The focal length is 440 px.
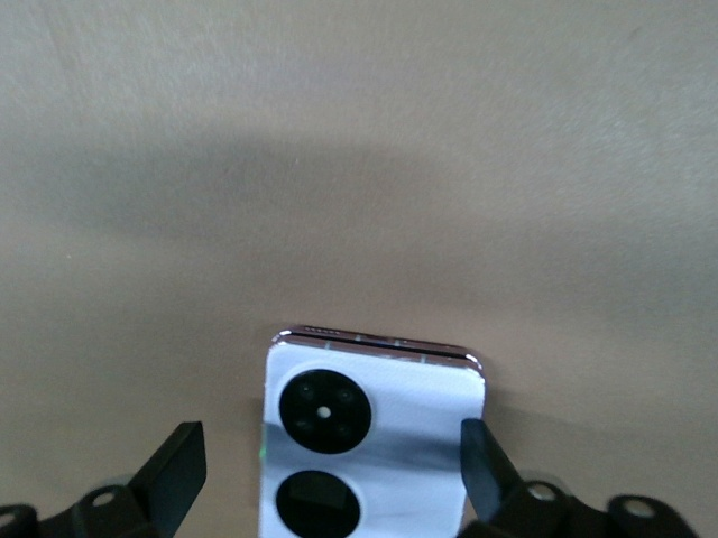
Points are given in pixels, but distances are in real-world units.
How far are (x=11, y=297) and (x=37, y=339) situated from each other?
0.76 inches

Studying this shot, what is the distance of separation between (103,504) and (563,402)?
0.471 feet

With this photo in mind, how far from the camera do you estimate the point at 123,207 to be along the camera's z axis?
0.160m

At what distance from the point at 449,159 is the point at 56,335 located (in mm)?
169

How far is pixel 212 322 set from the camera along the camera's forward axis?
16.6 centimetres

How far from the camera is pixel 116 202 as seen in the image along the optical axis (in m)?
0.159

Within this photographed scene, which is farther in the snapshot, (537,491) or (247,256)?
(247,256)

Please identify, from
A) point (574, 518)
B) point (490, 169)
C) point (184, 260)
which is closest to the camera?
point (574, 518)

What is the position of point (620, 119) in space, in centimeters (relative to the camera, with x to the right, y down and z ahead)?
(7.8, -4.6, 13.0)

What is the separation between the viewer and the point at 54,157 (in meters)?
0.158

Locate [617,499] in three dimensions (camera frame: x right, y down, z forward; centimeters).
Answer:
(5.9, 5.3, 9.9)

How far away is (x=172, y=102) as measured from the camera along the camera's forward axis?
148 millimetres

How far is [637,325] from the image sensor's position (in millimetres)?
144

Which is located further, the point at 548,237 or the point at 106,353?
the point at 106,353

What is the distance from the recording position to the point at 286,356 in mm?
144

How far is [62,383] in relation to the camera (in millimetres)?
181

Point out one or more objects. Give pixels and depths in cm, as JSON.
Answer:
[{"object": "phone", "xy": [370, 443], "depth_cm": 14.5}]

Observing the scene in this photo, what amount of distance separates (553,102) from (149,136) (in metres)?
0.135
